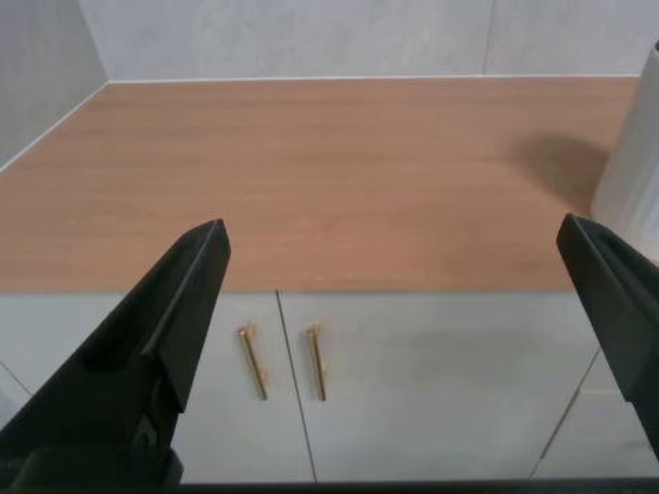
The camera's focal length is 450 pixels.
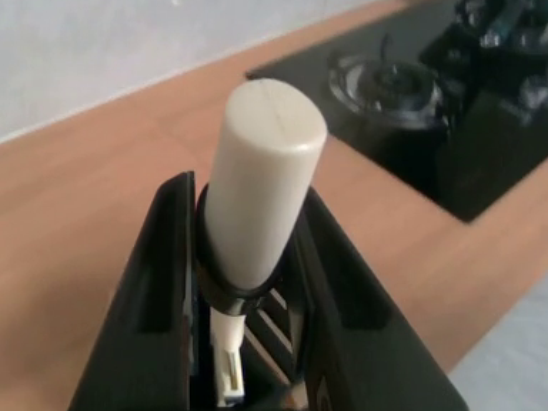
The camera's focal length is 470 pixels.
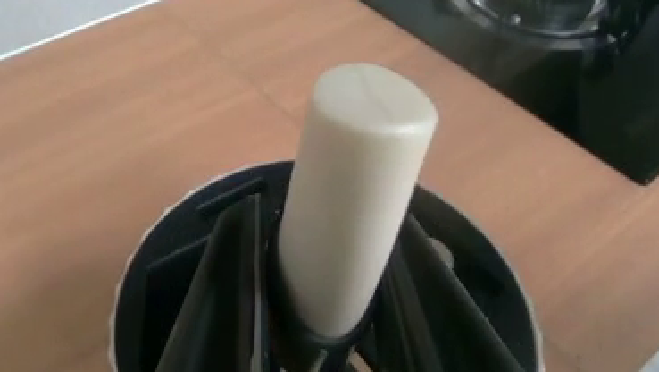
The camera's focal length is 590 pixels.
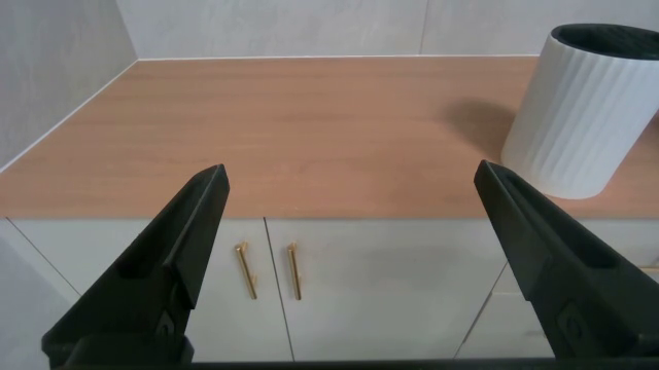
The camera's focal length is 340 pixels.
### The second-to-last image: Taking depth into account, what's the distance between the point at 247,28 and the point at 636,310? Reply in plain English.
The point at 247,28 and the point at 636,310 are 0.477 m apart.

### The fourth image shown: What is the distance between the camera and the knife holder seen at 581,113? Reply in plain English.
From the lens, the knife holder seen at 581,113 is about 0.399 m away.

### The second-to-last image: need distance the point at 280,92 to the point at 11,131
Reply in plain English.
The distance separating the point at 280,92 and the point at 11,131 is roughly 0.258 m.

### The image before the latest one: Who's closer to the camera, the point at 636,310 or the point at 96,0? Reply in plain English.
Comparing the point at 636,310 and the point at 96,0, the smaller distance from the camera belongs to the point at 636,310.

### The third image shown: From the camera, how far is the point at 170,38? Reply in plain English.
The camera's distance to the point at 170,38 comes out to 0.637 m.

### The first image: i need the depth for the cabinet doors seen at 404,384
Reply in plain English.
The depth of the cabinet doors seen at 404,384 is 0.618 m.

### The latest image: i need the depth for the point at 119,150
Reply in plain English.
The depth of the point at 119,150 is 0.588 m.

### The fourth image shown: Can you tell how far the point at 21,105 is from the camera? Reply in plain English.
The depth at the point at 21,105 is 0.597 m.

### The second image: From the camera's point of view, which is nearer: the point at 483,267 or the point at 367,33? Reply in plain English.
Of the two, the point at 483,267 and the point at 367,33, the one nearest the camera is the point at 483,267.

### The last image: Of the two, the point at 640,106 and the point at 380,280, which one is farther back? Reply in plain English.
Measured from the camera, the farther of the point at 640,106 and the point at 380,280 is the point at 380,280.

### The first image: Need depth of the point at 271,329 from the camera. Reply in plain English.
From the lens, the point at 271,329 is about 0.541 m away.

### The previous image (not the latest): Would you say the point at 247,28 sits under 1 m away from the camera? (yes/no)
yes

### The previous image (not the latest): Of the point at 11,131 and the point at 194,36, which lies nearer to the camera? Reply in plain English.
For the point at 11,131 versus the point at 194,36, closer to the camera is the point at 11,131.

